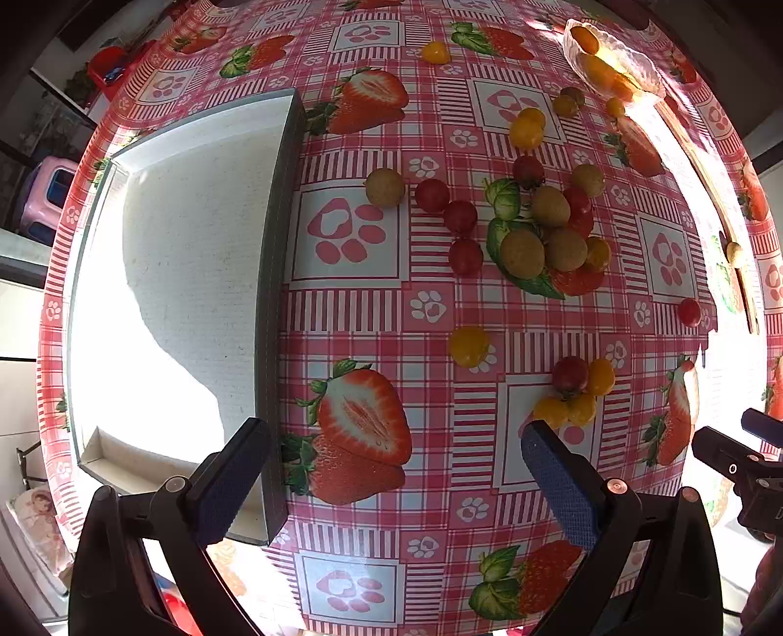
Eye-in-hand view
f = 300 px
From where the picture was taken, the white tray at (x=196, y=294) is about 6.9 in away.
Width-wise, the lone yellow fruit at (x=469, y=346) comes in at 0.9 in.
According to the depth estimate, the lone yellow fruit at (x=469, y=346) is 6.0 in from the camera.
